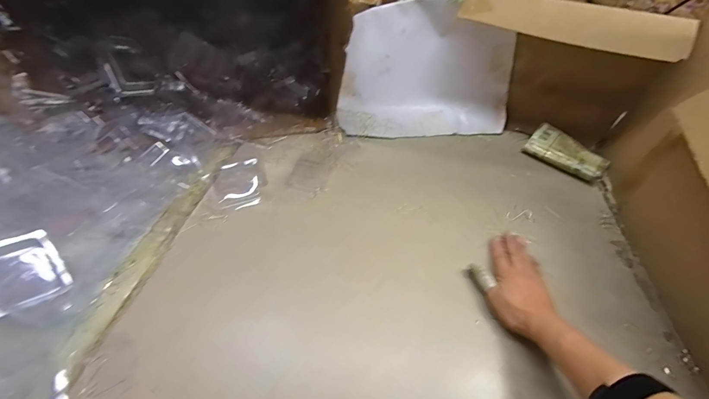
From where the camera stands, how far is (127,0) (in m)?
0.53

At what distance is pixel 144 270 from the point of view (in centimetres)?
43.8

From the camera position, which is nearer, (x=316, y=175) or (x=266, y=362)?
(x=266, y=362)

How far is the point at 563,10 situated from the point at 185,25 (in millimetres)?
711

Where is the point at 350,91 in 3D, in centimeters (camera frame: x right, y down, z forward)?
(-1.0, -26.1, 74.0)

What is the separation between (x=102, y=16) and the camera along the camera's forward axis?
0.52 m

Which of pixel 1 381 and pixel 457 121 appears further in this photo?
pixel 457 121

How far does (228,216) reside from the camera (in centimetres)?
50.2

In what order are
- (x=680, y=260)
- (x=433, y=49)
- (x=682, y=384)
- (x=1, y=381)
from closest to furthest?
(x=1, y=381) → (x=682, y=384) → (x=680, y=260) → (x=433, y=49)

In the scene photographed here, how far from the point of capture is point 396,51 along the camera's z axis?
70.6 centimetres

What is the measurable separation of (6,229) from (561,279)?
83.7cm

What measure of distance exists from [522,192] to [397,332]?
1.205ft

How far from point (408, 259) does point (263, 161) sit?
13.12 inches

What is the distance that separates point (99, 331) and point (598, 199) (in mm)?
823

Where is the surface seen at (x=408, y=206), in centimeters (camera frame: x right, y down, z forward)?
(9.6, 1.3, 54.3)

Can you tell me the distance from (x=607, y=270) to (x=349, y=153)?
1.586 ft

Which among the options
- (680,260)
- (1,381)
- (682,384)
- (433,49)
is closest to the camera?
(1,381)

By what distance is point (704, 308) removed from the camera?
1.248ft

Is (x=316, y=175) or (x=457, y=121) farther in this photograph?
(x=457, y=121)

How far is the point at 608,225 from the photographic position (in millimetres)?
545

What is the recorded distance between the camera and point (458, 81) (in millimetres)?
699

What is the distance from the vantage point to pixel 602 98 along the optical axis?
2.041 feet

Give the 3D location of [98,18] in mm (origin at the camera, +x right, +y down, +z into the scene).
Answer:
(-436, -307, 520)
